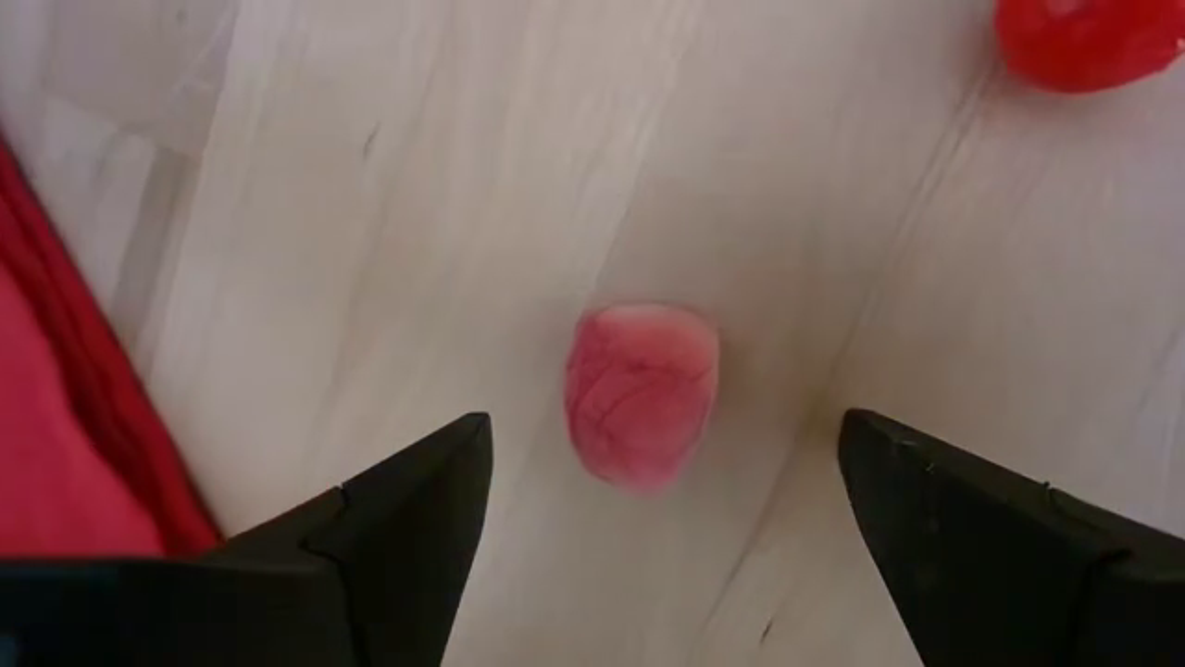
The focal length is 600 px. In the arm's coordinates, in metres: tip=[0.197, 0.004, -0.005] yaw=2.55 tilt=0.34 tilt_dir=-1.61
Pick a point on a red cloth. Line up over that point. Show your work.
Red cloth: pixel (65, 397)
Where the gripper would land: (653, 443)
Offset right in the image ≈ -0.127 m
Offset up in the image ≈ 0.006 m
Image right, in the arm's axes = (cos(yaw), sin(yaw)) = (cos(2.55), sin(2.55)) = (-0.830, 0.558)
Image up, in the arm's axes = (-sin(yaw), cos(yaw)) = (-0.558, -0.830)
Move = offset right × image right + offset up × image up = -0.127 × (-0.830, 0.558) + 0.006 × (-0.558, -0.830) = (0.102, -0.076) m
Target = tip + move = (0.197, 0.004) + (0.102, -0.076) = (0.299, -0.072) m
Length of the move = √(0.102² + (-0.076)²) = 0.127 m
Lined up to begin with (within 0.02 m)? 0.127 ≥ 0.02, so no
